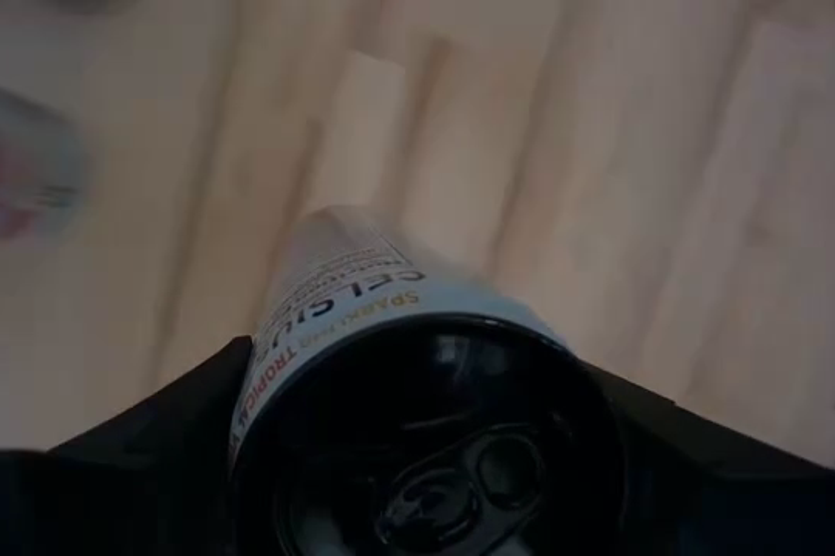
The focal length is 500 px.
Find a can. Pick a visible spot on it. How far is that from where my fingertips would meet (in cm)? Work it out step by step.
Where the fingertips would meet: pixel (405, 370), depth ≈ 11.0 cm
Can: pixel (426, 433), depth ≈ 7.0 cm
Ahead = object depth − fingertip depth = 7.0 − 11.0 = -4.0 cm
Right of the fingertips ≈ -0.1 cm
Down from the fingertips ≈ 0.2 cm
Straight-line distance = √(ahead² + right² + down²) = √((-4.0)² + (-0.1)² + 0.2²) = 4.0 cm
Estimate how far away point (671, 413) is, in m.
0.073
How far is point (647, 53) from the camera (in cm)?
35.6
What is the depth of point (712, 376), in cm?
39.5
